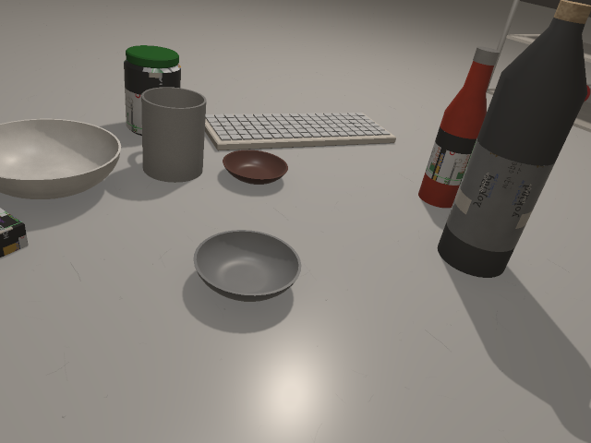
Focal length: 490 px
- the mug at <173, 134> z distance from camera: 653mm
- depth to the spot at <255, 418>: 388mm
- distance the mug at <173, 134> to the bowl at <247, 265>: 225mm
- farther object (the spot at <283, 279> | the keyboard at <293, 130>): the keyboard at <293, 130>
